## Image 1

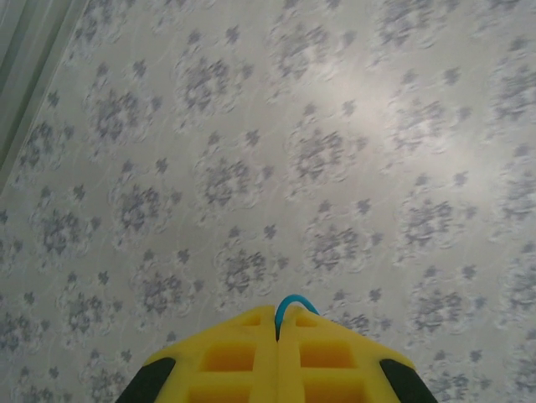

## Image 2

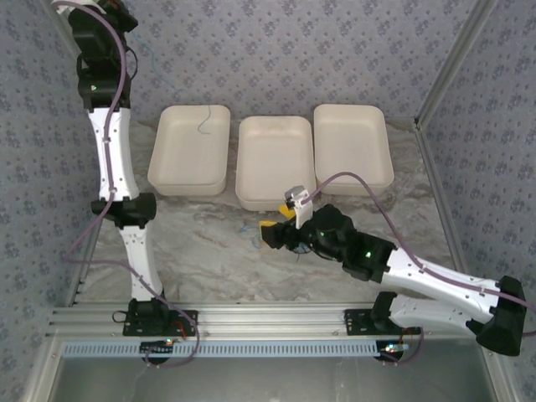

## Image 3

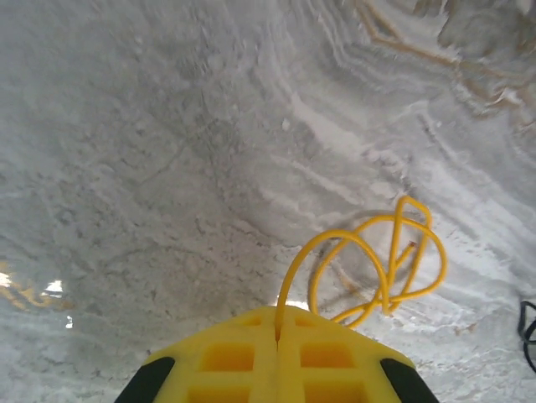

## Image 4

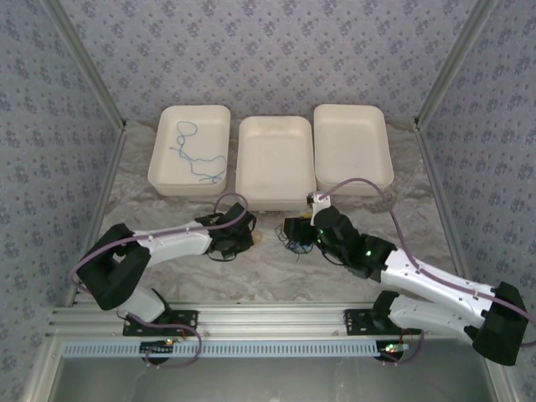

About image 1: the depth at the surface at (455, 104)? about 27.5cm
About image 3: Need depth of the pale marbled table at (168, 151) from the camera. about 8.2cm
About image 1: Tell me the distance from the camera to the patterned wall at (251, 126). about 28.9cm
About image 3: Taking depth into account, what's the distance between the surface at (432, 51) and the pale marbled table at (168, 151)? about 8.4cm
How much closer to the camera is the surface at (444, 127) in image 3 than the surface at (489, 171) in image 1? 17.5cm
